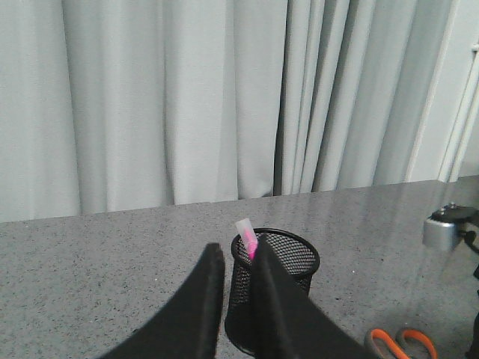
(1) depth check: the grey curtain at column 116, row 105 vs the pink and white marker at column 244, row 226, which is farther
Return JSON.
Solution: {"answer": "grey curtain"}
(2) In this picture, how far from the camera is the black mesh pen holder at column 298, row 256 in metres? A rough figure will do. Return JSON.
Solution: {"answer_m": 0.39}
